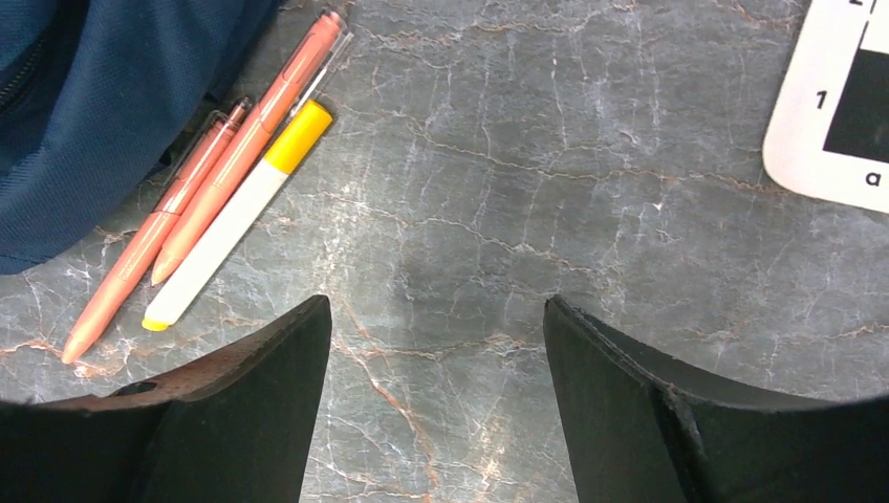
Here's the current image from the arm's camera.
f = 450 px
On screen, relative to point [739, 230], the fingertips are lower.
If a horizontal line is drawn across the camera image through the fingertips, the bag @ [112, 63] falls above it.
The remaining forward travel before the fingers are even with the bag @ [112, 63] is 0.052 metres.
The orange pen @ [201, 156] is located 0.124 metres from the end effector's fingertips.
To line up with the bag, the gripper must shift left.
